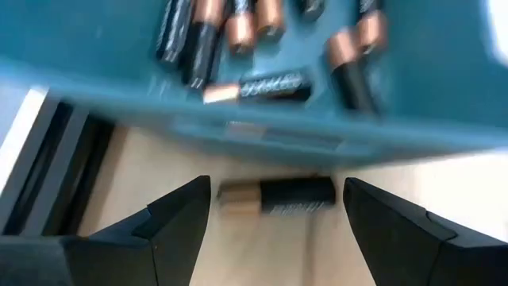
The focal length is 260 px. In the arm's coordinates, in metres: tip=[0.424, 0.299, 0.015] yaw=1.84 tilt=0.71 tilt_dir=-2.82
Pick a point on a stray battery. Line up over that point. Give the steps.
Stray battery: at (276, 195)
Spot straight below the gripper: (280, 190)
Offset right in the image ≈ -0.001 m
Offset up in the image ≈ -0.002 m
Image right, in the arm's axes = (cos(yaw), sin(yaw)) = (cos(1.84), sin(1.84)) = (-0.266, 0.964)
Image up, in the arm's axes = (-sin(yaw), cos(yaw)) = (-0.964, -0.266)
Move = offset right · image right + offset up · image up = -0.001 · (-0.266, 0.964) + (-0.002) · (-0.964, -0.266) = (0.002, 0.000) m
New position = tip + move = (0.424, 0.299) + (0.002, 0.000) = (0.426, 0.299) m
Length of the move = √(0.002² + 0.000²) = 0.002 m
Already lined up (within 0.02 m)? 0.002 < 0.02, so yes
